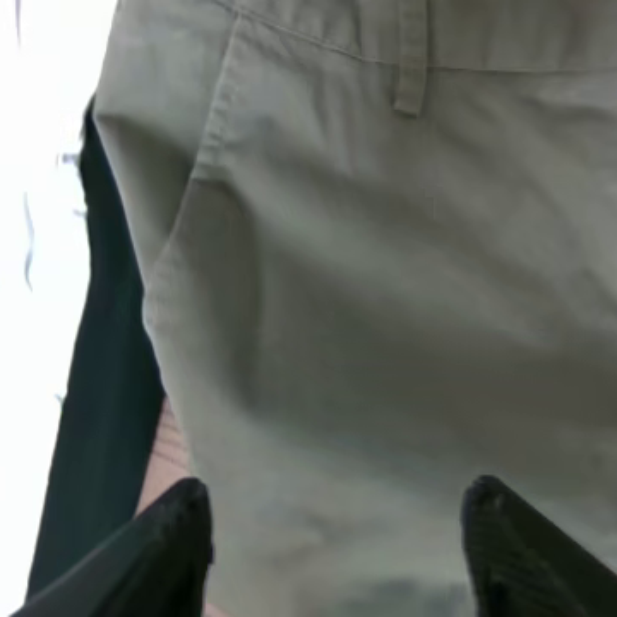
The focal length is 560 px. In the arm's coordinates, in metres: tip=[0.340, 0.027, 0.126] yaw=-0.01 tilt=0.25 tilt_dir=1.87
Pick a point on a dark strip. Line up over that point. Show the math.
Dark strip: pixel (112, 427)
Where the gripper would land: (363, 321)
Error right in the image ≈ -0.111 m
Error up in the image ≈ -0.050 m
Image right, in the arm's axes = (cos(yaw), sin(yaw)) = (cos(-0.01), sin(-0.01)) = (1.000, -0.010)
Image up, in the arm's axes = (-sin(yaw), cos(yaw)) = (0.010, 1.000)
Move = error right × image right + error up × image up = -0.111 × (1.000, -0.010) + (-0.050) × (0.010, 1.000) = (-0.112, -0.049) m
New position = tip + move = (0.340, 0.027) + (-0.112, -0.049) = (0.228, -0.022) m
Length of the move = √((-0.112)² + (-0.049)²) = 0.122 m
Lined up before the move (within 0.02 m)? 0.122 ≥ 0.02, so no
